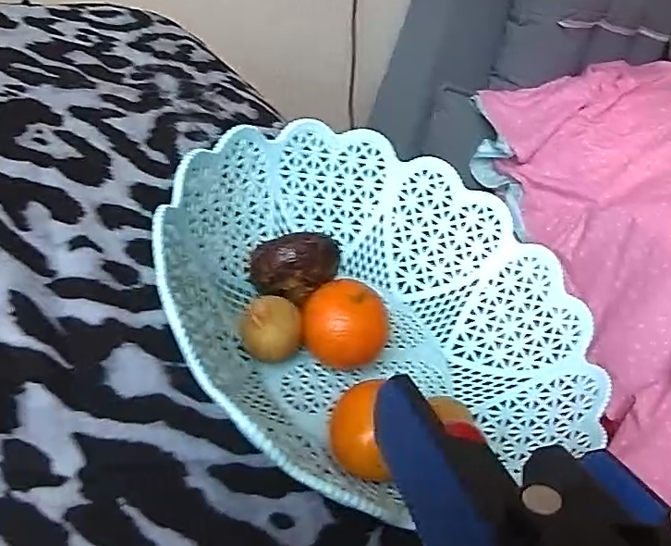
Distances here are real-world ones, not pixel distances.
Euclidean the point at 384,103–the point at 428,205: 104.2 cm.
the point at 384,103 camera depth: 130.1 cm.
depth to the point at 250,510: 19.1 cm.
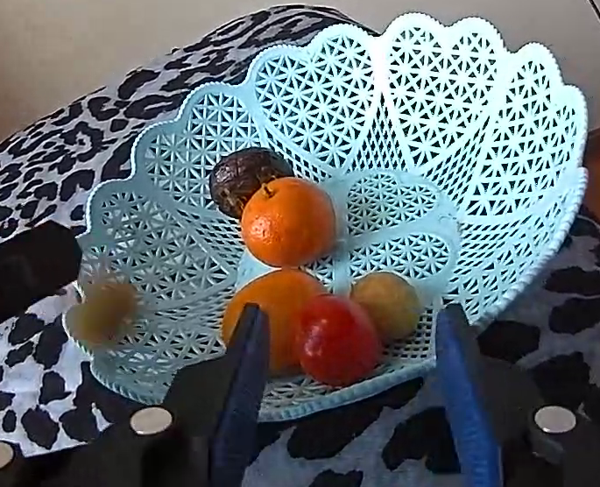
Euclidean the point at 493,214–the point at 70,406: 20.7 cm.
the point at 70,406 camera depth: 22.9 cm.
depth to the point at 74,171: 41.4 cm.
